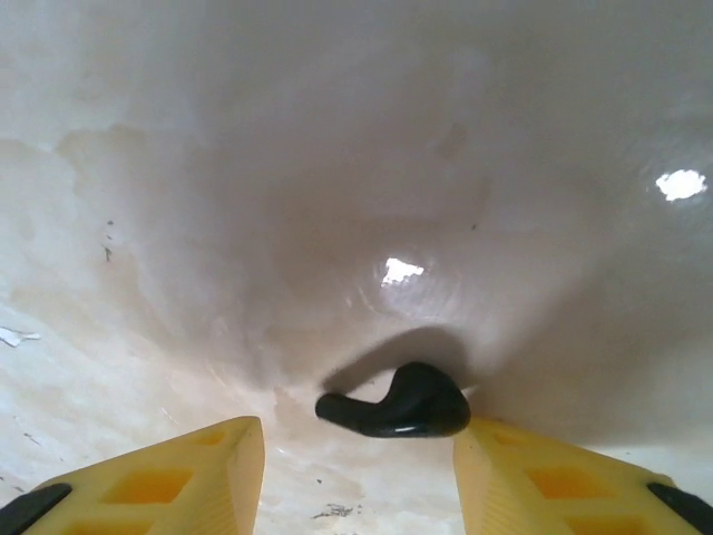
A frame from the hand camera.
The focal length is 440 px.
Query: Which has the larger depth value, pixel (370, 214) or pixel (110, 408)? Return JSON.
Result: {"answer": "pixel (110, 408)"}
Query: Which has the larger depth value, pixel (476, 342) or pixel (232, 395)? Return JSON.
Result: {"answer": "pixel (232, 395)"}
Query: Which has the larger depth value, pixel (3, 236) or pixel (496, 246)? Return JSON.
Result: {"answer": "pixel (3, 236)"}
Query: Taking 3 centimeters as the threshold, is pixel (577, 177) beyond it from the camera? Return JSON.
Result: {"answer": true}
